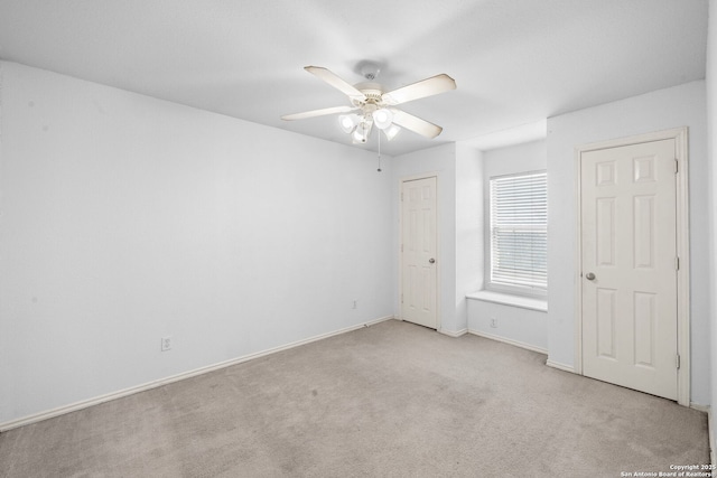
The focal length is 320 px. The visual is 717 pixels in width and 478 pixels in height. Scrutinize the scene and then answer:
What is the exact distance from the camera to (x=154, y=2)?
66.4 inches

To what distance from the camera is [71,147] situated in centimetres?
245

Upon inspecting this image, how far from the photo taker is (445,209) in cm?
431

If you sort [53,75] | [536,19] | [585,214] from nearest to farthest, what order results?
[536,19], [53,75], [585,214]

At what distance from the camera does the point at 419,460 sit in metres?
1.91

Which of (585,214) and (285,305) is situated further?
(285,305)

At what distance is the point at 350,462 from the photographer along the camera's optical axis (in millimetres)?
1889

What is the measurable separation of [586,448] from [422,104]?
2828mm

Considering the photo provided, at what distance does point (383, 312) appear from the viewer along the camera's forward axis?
4840 mm

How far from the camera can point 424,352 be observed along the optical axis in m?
3.63

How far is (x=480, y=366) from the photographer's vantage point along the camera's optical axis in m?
3.23

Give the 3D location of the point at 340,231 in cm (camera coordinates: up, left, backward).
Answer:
(10, 25, -427)

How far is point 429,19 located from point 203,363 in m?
3.33

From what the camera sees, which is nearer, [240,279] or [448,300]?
[240,279]

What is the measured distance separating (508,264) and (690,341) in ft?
6.80

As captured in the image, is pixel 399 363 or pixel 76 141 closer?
pixel 76 141

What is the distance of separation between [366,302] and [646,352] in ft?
9.80

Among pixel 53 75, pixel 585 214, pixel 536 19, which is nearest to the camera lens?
pixel 536 19

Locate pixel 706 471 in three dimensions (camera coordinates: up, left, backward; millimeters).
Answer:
(-1304, -1946, -1800)

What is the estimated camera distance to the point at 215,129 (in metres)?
3.18

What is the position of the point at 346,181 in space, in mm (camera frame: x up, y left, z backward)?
(771, 159, -4340)

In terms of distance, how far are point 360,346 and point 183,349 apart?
1.85 metres

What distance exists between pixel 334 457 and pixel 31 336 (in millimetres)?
2293
